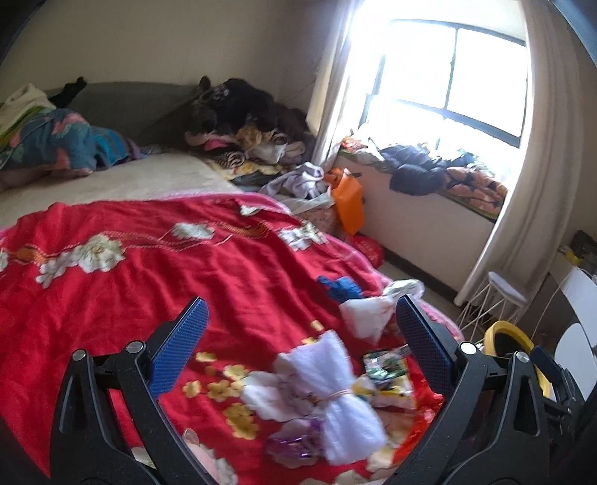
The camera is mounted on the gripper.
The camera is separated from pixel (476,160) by 1.20 metres.
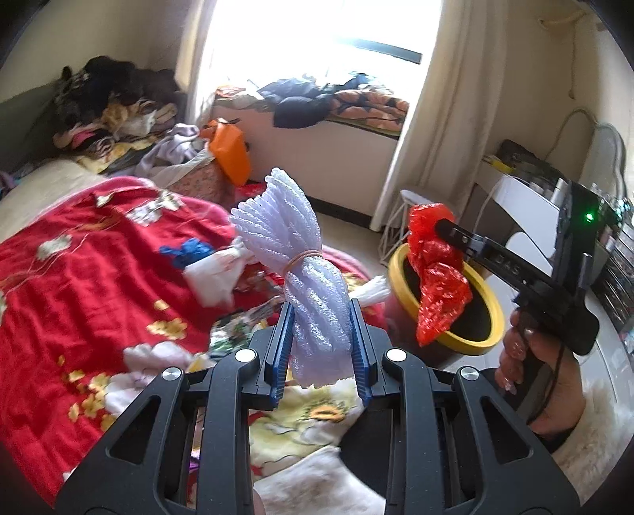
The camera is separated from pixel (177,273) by 0.31 metres.
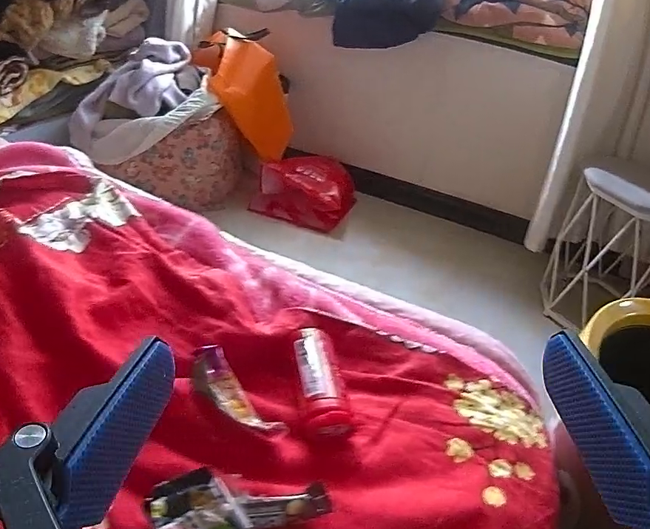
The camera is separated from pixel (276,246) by 1.39 metres.
